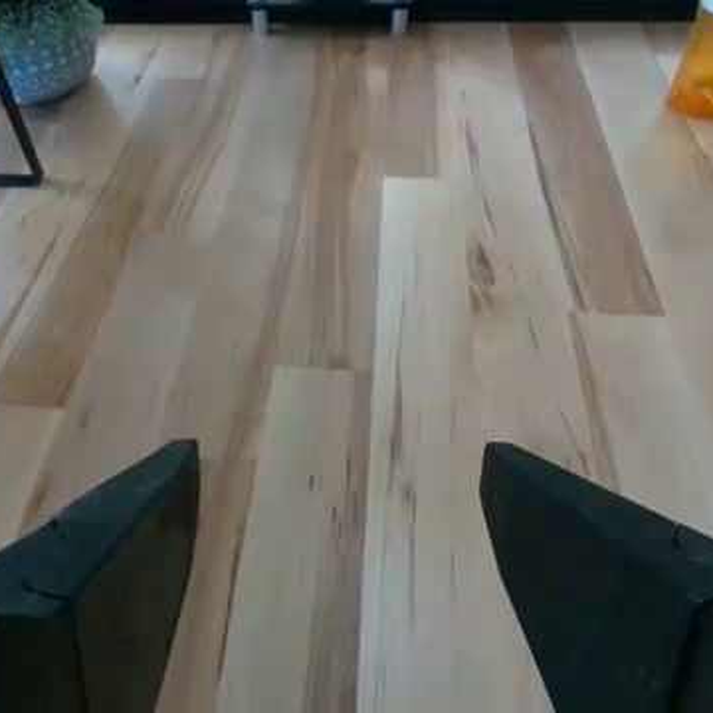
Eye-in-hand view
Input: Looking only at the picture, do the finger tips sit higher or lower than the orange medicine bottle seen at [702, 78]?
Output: Lower
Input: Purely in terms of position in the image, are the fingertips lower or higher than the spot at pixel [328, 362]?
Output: Lower
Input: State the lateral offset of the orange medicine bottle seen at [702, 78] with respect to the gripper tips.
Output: 23.7 cm right
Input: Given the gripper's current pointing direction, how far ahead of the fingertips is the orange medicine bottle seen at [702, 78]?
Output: Approximately 32.8 cm
